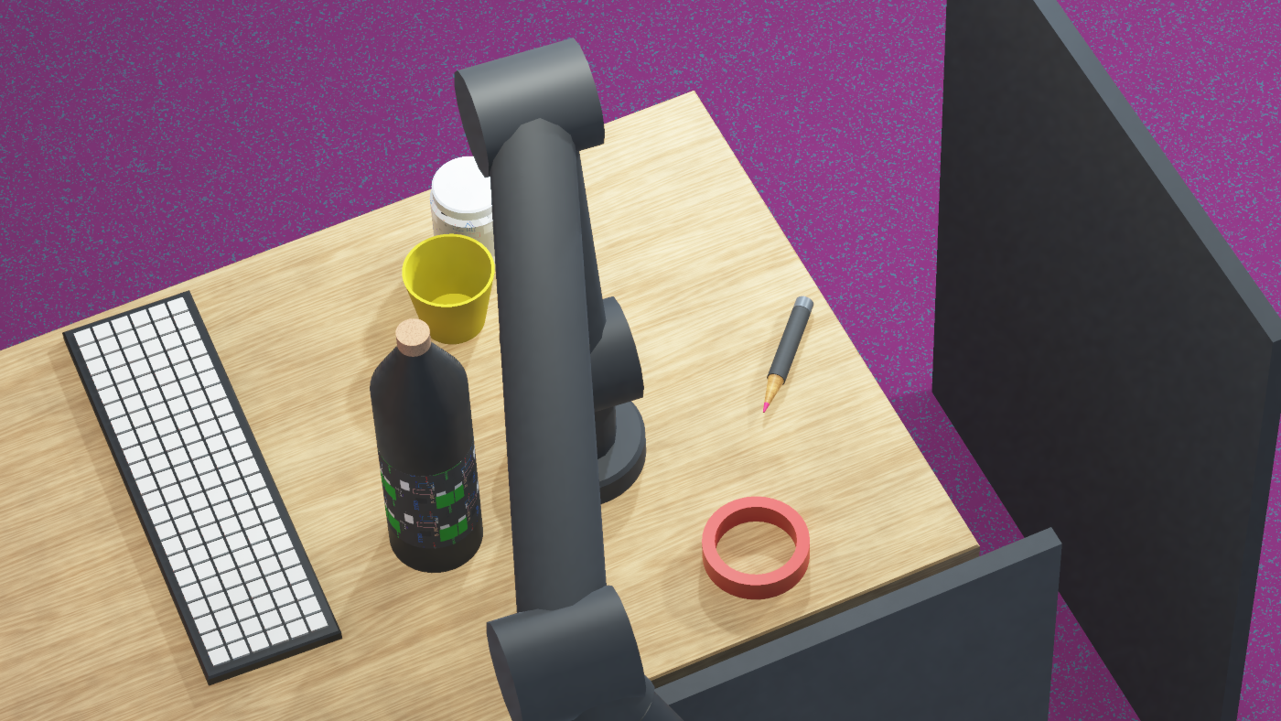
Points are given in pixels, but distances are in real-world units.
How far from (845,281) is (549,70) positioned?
1372 mm

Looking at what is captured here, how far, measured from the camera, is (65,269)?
5.252 meters

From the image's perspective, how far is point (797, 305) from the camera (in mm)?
4287

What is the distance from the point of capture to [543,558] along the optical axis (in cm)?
370.7

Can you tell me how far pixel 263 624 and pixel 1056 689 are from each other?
111.8 cm

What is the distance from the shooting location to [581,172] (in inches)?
155.79

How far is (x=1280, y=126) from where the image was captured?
17.481 ft

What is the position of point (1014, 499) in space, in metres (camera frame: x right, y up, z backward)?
(0.417, -0.155, -4.964)

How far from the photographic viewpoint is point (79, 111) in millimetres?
5399

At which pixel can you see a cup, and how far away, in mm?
(450, 285), 4318 mm

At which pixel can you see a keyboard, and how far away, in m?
(201, 488), 4.182 m

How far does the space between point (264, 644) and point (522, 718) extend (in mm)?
475

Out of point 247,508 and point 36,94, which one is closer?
point 247,508

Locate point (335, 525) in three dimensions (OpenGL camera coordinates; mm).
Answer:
(-286, -155, -4168)

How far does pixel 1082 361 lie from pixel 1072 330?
0.034 meters

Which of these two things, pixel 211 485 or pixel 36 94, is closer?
pixel 211 485

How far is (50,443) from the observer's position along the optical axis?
423.6 cm

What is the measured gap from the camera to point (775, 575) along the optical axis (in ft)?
13.422
